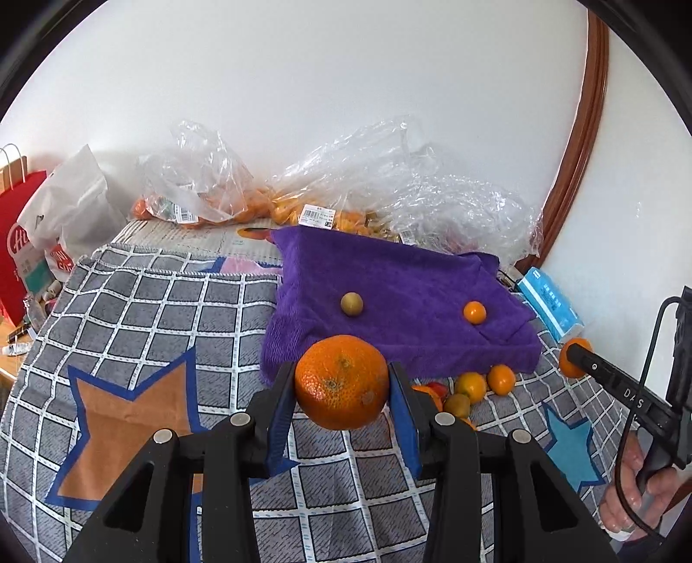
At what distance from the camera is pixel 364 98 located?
0.382 metres

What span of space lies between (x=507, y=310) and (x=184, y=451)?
0.423 meters

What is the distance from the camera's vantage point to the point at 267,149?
0.416m

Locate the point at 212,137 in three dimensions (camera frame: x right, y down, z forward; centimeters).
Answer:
(-14.7, -18.6, 23.5)

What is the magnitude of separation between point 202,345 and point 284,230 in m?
0.194

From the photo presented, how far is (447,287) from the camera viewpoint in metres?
0.396

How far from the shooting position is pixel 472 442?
0.060m

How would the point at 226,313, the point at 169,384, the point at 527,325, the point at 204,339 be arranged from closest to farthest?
the point at 169,384 < the point at 204,339 < the point at 226,313 < the point at 527,325

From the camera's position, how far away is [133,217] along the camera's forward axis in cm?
32.0

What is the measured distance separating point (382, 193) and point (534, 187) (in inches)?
18.75

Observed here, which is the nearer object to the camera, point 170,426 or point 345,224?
point 170,426

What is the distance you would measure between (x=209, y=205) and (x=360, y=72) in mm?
360

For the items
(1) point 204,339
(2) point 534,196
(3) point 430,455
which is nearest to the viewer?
(3) point 430,455

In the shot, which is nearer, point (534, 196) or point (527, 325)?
point (527, 325)

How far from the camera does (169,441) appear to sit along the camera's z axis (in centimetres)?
5.8

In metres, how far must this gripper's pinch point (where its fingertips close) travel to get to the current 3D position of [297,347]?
0.066

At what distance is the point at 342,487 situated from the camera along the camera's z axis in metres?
0.147

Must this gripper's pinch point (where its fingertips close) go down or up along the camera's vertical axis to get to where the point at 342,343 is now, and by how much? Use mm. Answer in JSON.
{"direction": "up", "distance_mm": 18}

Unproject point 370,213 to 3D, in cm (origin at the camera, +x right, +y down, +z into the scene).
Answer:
(5.3, -15.5, 45.6)

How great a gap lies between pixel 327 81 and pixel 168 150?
11.98 inches

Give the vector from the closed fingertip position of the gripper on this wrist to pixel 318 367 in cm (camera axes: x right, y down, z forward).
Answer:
(-0.8, -1.0, -3.3)

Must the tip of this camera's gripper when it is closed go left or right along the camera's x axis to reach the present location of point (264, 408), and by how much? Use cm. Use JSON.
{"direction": "left", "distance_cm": 2.4}

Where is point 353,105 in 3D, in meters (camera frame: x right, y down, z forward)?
(0.021, -0.356, 0.388)

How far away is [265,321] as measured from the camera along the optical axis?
242 mm

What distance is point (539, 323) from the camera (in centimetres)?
38.2

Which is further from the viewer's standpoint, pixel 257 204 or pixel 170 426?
pixel 257 204

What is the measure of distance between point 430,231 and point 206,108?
0.467 metres
